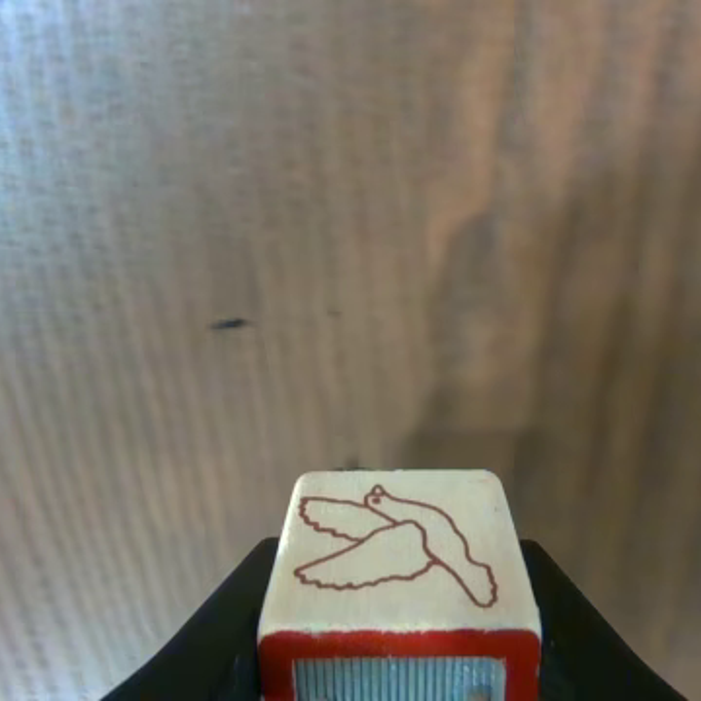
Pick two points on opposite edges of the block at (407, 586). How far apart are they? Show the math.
Actual size ~ 2.9 cm
Opposite edges: (269, 586), (530, 586)
Apparent size = 530 - 269 = 261 px
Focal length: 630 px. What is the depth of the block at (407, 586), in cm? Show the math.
Depth = focal length * actual size / apparent size = 630 * 2.9 / 261 = 7.0 cm
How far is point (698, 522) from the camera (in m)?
0.14
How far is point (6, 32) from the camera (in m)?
0.10
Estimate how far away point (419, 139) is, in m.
0.11
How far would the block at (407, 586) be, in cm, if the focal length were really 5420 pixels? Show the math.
Depth = focal length * actual size / apparent size = 5420 * 2.9 / 261 = 60.2 cm
